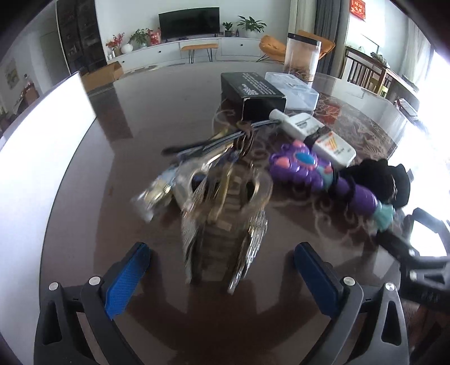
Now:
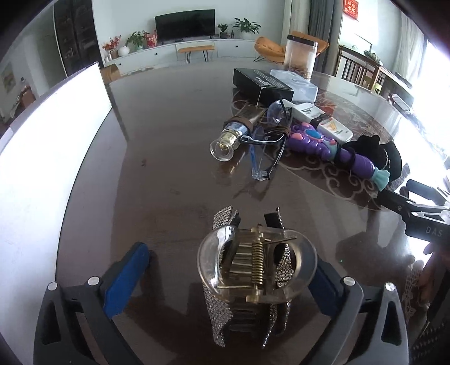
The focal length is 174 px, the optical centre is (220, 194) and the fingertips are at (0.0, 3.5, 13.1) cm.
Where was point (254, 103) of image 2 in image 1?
[240, 115]
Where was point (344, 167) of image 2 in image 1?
[340, 199]
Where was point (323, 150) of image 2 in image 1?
[314, 180]
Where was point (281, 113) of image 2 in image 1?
[270, 127]
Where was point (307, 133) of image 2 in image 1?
[297, 157]
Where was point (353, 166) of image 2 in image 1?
[350, 201]
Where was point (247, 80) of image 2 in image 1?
[231, 88]
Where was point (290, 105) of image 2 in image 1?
[281, 117]
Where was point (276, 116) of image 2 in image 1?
[263, 130]
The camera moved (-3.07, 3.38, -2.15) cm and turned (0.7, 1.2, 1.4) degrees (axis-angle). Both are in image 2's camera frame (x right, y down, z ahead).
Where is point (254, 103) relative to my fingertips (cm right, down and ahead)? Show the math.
Match in image 1: (240, 115)
Lens distortion: too large to triangulate
Estimated depth ≈ 22.2 cm
Right of the camera ≈ 4.9 cm
Down from the camera ≈ -13.2 cm
From the fingertips = (right, down, depth) − fingertips = (4.9, -13.2, 22.2) − (0.0, 3.5, 13.1) = (4.9, -16.7, 9.1) cm
If I closed now, would that point be between the fingertips? no
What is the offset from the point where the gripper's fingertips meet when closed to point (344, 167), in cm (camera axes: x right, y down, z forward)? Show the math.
Match in image 1: (340, 199)
Lens distortion: too large to triangulate
Estimated depth ≈ 15.3 cm
Right of the camera ≈ 13.6 cm
Down from the camera ≈ -3.0 cm
From the fingertips = (right, down, depth) − fingertips = (13.6, -3.0, 15.3) − (0.0, 3.5, 13.1) = (13.6, -6.5, 2.2) cm
If I closed now, would that point be between the fingertips? no
